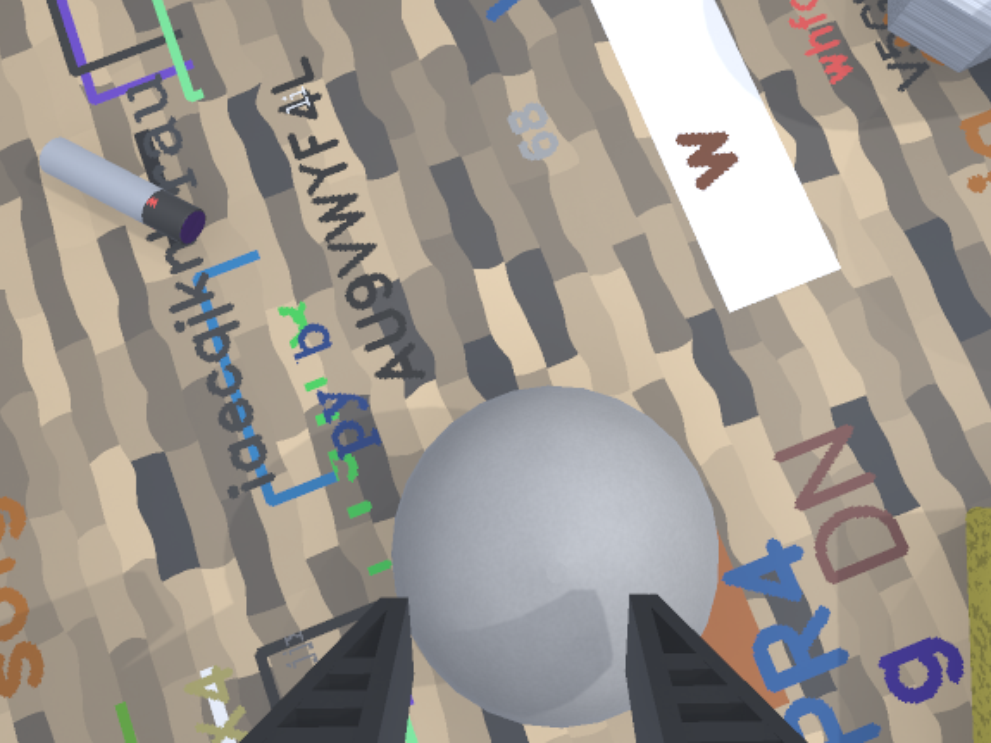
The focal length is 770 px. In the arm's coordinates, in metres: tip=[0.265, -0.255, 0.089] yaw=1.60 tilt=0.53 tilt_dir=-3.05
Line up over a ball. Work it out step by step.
Ball: pixel (548, 550)
Going straight down, the gripper lands at: (520, 625)
Offset right in the image ≈ 0.004 m
Offset up in the image ≈ 0.013 m
Image right, in the arm's axes = (cos(yaw), sin(yaw)) = (cos(1.60), sin(1.60)) = (-0.029, 1.000)
Image up, in the arm's axes = (-sin(yaw), cos(yaw)) = (-1.000, -0.029)
Move = offset right × image right + offset up × image up = 0.004 × (-0.029, 1.000) + 0.013 × (-1.000, -0.029) = (-0.013, 0.004) m
Goal = tip + move = (0.265, -0.255) + (-0.013, 0.004) = (0.252, -0.251) m
Distance to move = √((-0.013)² + 0.004²) = 0.014 m
Lined up before moving (within 0.02 m)? 0.014 < 0.02, so yes
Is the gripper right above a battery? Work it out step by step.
Battery: pixel (123, 190)
Going straight down, the gripper lands at: (520, 625)
Offset right in the image ≈ -0.103 m
Offset up in the image ≈ 0.096 m
Image right, in the arm's axes = (cos(yaw), sin(yaw)) = (cos(1.60), sin(1.60)) = (-0.029, 1.000)
Image up, in the arm's axes = (-sin(yaw), cos(yaw)) = (-1.000, -0.029)
Move = offset right × image right + offset up × image up = -0.103 × (-0.029, 1.000) + 0.096 × (-1.000, -0.029) = (-0.093, -0.106) m
Goal = tip + move = (0.265, -0.255) + (-0.093, -0.106) = (0.172, -0.361) m
Distance to move = √((-0.093)² + (-0.106)²) = 0.141 m
Lined up (within 0.02 m)? 0.141 ≥ 0.02, so no
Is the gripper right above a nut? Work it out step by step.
Nut: pixel (964, 11)
Going straight down, the gripper lands at: (520, 625)
Offset right in the image ≈ 0.109 m
Offset up in the image ≈ 0.135 m
Image right, in the arm's axes = (cos(yaw), sin(yaw)) = (cos(1.60), sin(1.60)) = (-0.029, 1.000)
Image up, in the arm's axes = (-sin(yaw), cos(yaw)) = (-1.000, -0.029)
Move = offset right × image right + offset up × image up = 0.109 × (-0.029, 1.000) + 0.135 × (-1.000, -0.029) = (-0.138, 0.105) m
Goal = tip + move = (0.265, -0.255) + (-0.138, 0.105) = (0.127, -0.150) m
Distance to move = √((-0.138)² + 0.105²) = 0.173 m
Lined up (within 0.02 m)? 0.173 ≥ 0.02, so no
